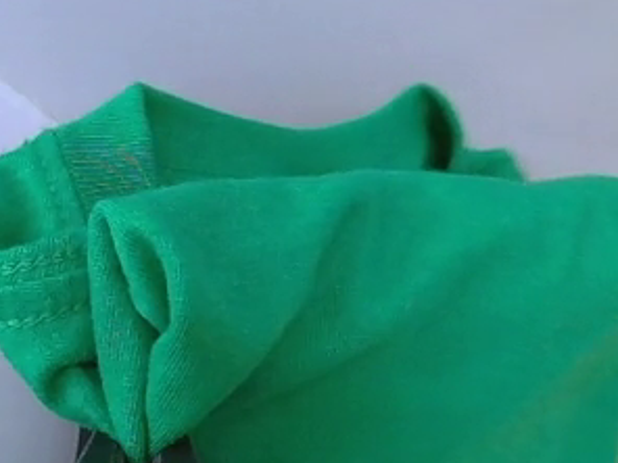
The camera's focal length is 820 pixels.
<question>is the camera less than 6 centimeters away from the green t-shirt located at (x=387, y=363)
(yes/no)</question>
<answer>no</answer>
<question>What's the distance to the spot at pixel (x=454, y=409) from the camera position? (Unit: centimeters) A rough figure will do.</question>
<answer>17 centimeters</answer>
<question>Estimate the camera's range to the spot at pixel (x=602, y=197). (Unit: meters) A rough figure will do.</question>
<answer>0.18 meters</answer>
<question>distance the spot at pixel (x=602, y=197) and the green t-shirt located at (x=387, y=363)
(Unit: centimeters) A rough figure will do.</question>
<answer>6 centimeters</answer>
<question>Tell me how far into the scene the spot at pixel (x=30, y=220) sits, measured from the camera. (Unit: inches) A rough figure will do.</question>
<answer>5 inches</answer>
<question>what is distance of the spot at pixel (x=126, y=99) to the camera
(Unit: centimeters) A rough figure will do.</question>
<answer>14 centimeters</answer>
